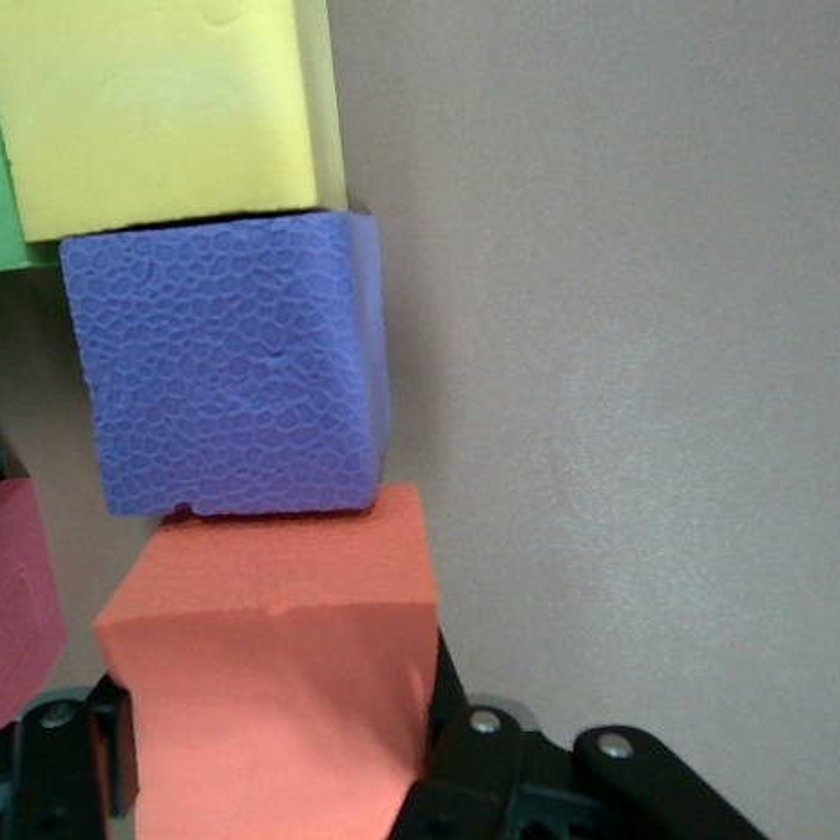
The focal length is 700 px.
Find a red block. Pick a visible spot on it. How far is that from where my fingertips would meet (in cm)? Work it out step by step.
Where the fingertips would meet: at (292, 678), depth ≈ 16.4 cm
Red block: at (268, 641), depth ≈ 11.0 cm
Forward = object depth - fingertip depth = 11.0 - 16.4 = -5.4 cm
Right of the fingertips ≈ 0.0 cm
Down from the fingertips ≈ -2.6 cm
Total distance = √(forward² + right² + down²) = √((-5.4)² + 0.0² + (-2.6)²) = 6.0 cm
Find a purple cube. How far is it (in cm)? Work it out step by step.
Pixel: (232, 334)
Opposite edges: (219, 223), (236, 512)
Apparent span = √((236 - 219)² + (512 - 223)²) = 289 px
True span ≈ 5.8 cm
Depth = focal length · true span / apparent span = 700 · 5.8 / 289 = 14.0 cm
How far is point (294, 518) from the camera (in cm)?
15.0
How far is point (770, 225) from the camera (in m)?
0.175
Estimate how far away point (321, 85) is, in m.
0.151
